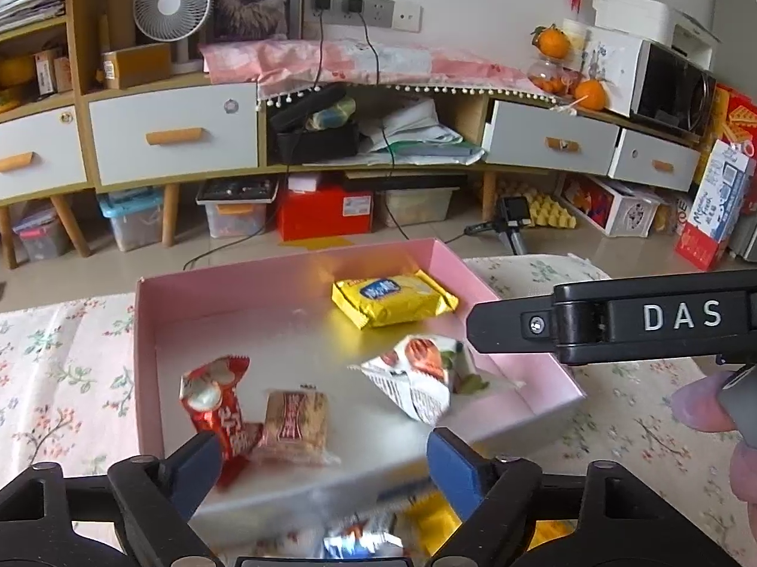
Which way should the wrist shift in the image, right or left, to go from hovering above the large yellow packet at (396, 298) to hovering above the twisted red candy wrapper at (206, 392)?
1: right 2: left
2
Hit the twisted red candy wrapper sideways toward the farthest side edge of the frame. Which way is that, right or left?
1: right 2: left
1
If this picture were rotated 90 degrees clockwise, which of the large yellow packet at (396, 298) or the twisted red candy wrapper would be further left?
1: the twisted red candy wrapper 2: the large yellow packet
1
